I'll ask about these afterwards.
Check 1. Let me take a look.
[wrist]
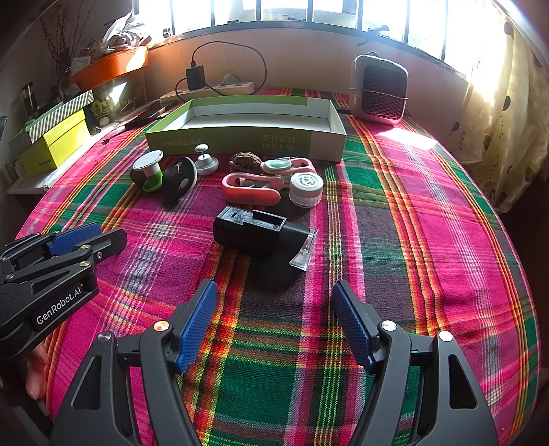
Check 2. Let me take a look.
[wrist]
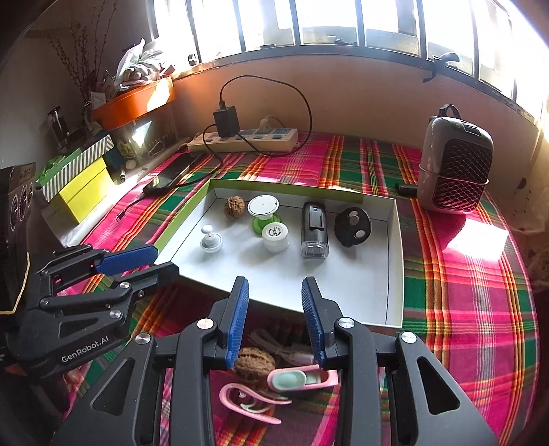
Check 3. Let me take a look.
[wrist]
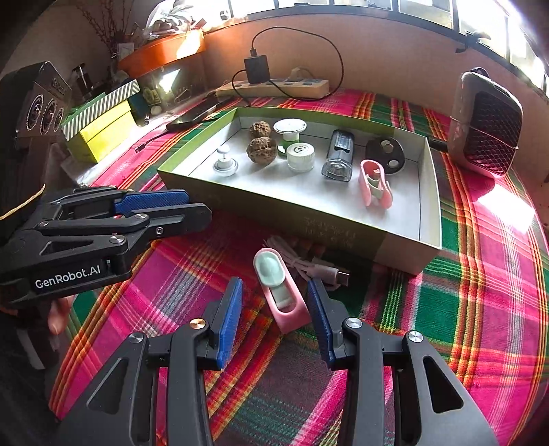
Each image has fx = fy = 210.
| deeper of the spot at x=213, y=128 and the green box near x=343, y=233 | the spot at x=213, y=128 |
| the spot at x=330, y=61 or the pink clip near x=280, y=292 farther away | the spot at x=330, y=61 |
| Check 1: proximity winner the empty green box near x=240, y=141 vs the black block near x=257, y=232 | the black block |
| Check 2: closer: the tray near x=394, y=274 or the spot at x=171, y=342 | the spot at x=171, y=342 |
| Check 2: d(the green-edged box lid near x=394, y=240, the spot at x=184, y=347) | 20 cm |
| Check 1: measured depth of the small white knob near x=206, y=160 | 19 cm |
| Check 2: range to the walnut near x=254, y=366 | 12 cm |
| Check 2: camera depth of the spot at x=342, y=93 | 37 cm |
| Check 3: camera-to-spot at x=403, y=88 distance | 32 cm |
